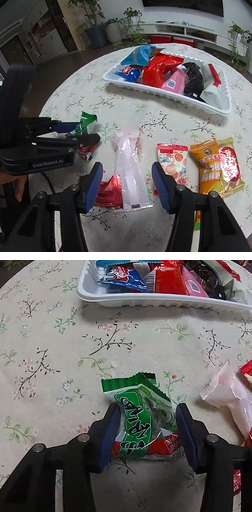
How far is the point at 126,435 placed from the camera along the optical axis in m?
0.11

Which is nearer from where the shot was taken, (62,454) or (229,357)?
(62,454)

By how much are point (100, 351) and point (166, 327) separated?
3.17 inches

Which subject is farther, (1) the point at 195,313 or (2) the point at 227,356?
(1) the point at 195,313

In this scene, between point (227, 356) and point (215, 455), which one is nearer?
point (215, 455)

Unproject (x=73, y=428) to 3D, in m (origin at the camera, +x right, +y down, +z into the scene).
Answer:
(-0.046, 0.037, 0.129)

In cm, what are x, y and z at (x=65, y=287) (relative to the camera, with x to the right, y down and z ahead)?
(-9.9, -14.4, 19.6)

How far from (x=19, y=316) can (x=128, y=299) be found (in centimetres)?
16.0

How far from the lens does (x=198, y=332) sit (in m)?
0.17

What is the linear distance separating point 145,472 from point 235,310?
25.5cm

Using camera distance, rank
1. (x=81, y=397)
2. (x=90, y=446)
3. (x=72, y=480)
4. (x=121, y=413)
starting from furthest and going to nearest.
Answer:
(x=81, y=397)
(x=121, y=413)
(x=90, y=446)
(x=72, y=480)

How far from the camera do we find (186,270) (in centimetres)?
18.6

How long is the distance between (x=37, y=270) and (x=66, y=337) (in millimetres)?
226

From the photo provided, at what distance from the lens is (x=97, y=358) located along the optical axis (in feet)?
0.50

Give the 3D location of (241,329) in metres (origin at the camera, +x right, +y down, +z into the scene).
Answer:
(0.170, -0.080, 0.178)

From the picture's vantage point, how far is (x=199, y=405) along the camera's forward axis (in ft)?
0.45

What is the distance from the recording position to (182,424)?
0.09 metres

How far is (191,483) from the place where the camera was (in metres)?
0.11

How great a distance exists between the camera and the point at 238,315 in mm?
190

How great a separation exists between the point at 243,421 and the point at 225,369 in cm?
5.5

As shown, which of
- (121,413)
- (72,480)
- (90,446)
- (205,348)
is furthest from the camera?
(205,348)

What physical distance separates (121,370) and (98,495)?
0.12 metres

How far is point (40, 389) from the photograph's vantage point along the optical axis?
14.0 cm
